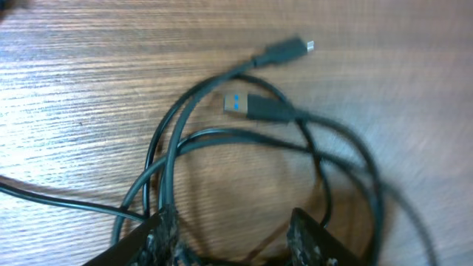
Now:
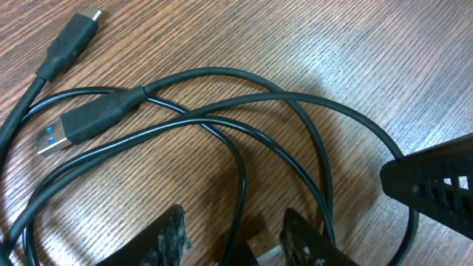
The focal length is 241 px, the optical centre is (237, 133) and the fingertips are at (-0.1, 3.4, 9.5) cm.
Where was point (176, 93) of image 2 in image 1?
[317, 130]
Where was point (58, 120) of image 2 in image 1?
[245, 95]
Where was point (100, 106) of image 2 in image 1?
[278, 107]
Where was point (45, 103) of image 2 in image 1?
[243, 77]
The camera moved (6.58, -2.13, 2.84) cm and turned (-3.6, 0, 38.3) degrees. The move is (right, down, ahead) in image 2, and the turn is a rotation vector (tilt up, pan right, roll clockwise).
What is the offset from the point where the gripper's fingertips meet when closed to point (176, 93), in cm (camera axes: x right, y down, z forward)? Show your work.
Match in image 1: (317, 130)
Lens distortion: small
Corrected for the turn = (317, 130) rotated by (3.6, 0, -38.3) degrees = (294, 66)
Parallax in x = 294 - 176 = 118 px
Pixels from centre = 294 - 237 = 57 px
Depth = (focal length * move right - pixels from centre * move ahead) / parallax = (241 * 6.58 - 57 * 2.84) / 118 = (1585.78 - 161.88) / 118 = 1423.9 / 118 = 12.1 cm
Right of the camera = (x - centre x) * depth / focal length = (176 - 237) * 12.1 / 241 = -3.1 cm
Down from the camera = (y - centre y) * depth / focal length = (93 - 133) * 12.1 / 241 = -2.0 cm
Offset = (right, down, depth) - fingertips = (-3.1, -2.0, 12.1) - (-0.1, 3.4, 9.5) = (-3.0, -5.4, 2.6) cm
Between the fingers? no
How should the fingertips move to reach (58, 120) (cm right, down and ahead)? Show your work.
Match in image 1: (245, 95)
Lens distortion: small
Corrected for the turn = (245, 95) rotated by (3.6, 0, -38.3) degrees = (215, 84)
Parallax in x = 215 - 58 = 157 px
Pixels from centre = 215 - 237 = -22 px
Depth = (focal length * move right - pixels from centre * move ahead) / parallax = (241 * 6.58 - (-22) * 2.84) / 157 = (1585.78 - (-62.48)) / 157 = 1648.26 / 157 = 10.5 cm
Right of the camera = (x - centre x) * depth / focal length = (58 - 237) * 10.5 / 241 = -7.8 cm
Down from the camera = (y - centre y) * depth / focal length = (120 - 133) * 10.5 / 241 = -0.6 cm
Offset = (right, down, depth) - fingertips = (-7.8, -0.6, 10.5) - (-0.1, 3.4, 9.5) = (-7.7, -4.0, 1.0) cm
Between the fingers? no
